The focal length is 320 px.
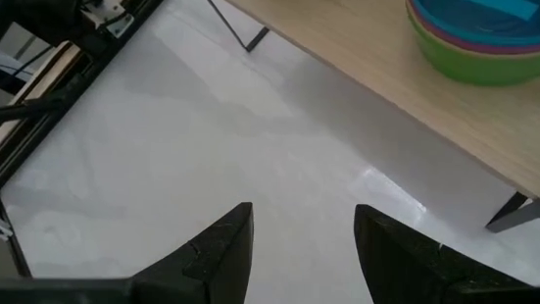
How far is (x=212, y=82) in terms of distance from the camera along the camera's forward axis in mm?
575

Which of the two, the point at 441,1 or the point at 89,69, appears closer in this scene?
the point at 441,1

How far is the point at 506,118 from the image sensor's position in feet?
0.721

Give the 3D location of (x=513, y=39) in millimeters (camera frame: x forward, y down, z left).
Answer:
(172, -62, -134)

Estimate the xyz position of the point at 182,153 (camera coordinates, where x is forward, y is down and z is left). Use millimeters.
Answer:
(546, 3, 149)

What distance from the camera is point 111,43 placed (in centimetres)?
70.3

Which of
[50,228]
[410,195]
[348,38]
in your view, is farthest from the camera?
[50,228]

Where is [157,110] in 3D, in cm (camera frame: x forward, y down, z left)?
(60.9, -7.8, 21.3)

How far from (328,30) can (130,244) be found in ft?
1.479

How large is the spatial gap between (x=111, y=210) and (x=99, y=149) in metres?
0.141

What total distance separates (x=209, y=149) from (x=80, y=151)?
0.322m

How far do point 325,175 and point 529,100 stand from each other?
242 millimetres

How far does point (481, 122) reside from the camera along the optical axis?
0.226m

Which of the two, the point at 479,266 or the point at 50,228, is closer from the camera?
the point at 479,266

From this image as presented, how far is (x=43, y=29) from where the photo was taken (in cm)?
56.8

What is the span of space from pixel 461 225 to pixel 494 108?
0.169 metres

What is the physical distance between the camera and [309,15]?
1.044ft

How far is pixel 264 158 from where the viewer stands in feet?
1.559

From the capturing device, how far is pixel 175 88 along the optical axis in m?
0.610

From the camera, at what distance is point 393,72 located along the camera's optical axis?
0.868ft

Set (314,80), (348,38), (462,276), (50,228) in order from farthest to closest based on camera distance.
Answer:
(50,228) > (314,80) > (348,38) > (462,276)

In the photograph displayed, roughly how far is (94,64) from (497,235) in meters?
0.786

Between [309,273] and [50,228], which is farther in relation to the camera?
[50,228]
